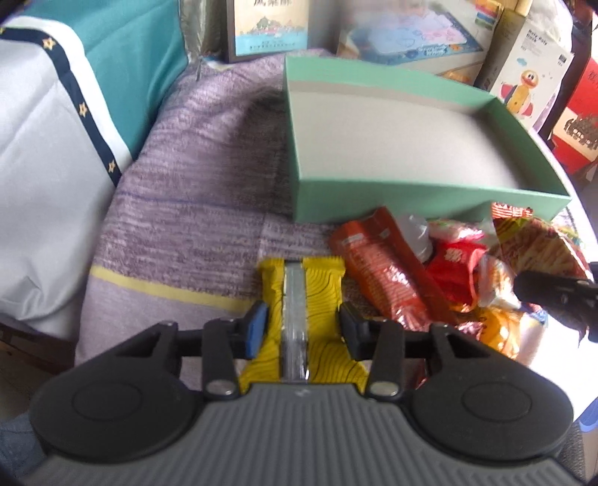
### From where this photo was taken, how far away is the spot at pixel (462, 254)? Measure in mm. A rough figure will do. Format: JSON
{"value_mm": 207}

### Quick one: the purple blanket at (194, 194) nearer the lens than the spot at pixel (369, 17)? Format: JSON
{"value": true}

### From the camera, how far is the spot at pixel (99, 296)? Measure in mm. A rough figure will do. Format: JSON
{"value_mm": 187}

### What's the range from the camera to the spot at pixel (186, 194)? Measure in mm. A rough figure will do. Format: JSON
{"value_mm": 249}

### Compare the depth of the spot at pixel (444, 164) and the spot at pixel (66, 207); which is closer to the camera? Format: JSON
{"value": "spot at pixel (66, 207)"}

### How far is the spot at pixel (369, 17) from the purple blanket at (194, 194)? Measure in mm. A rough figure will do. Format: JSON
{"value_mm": 442}

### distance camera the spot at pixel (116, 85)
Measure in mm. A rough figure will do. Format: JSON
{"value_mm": 242}

